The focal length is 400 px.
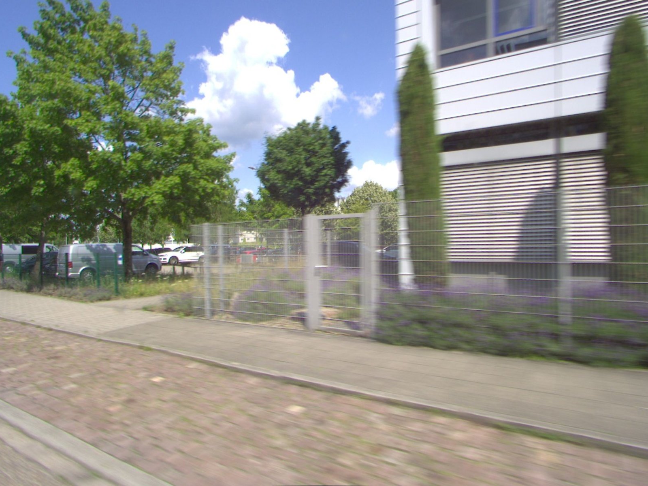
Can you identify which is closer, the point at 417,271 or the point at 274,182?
the point at 417,271

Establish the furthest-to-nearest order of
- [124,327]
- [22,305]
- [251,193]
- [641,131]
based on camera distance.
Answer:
[251,193]
[22,305]
[124,327]
[641,131]

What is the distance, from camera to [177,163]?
44.5ft

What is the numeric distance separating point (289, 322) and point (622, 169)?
565 cm

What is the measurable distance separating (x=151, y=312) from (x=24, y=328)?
91.3 inches

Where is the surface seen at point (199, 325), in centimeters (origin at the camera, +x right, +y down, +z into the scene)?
(-231, 148, 735)

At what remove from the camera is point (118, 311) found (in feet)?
29.8

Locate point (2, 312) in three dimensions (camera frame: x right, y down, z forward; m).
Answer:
(-7.78, 1.63, 9.50)

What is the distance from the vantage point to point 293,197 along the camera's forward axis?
1672 centimetres

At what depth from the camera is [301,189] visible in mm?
14400

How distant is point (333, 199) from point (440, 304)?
1014 cm

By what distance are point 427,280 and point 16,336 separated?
23.8ft

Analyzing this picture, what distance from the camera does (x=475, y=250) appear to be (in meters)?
7.85

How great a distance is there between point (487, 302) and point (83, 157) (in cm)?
1554

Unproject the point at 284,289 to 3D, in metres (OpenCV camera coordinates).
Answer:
(-0.93, 1.04, 9.26)

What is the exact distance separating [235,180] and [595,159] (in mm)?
14405

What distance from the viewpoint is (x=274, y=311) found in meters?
7.71

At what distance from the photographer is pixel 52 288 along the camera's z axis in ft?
45.2

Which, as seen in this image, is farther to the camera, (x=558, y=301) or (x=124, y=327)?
(x=124, y=327)

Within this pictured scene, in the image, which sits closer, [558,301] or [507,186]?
[558,301]

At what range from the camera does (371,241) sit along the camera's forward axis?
5.95 m

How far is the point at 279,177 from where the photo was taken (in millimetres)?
14292

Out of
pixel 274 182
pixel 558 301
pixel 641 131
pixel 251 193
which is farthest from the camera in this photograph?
pixel 251 193
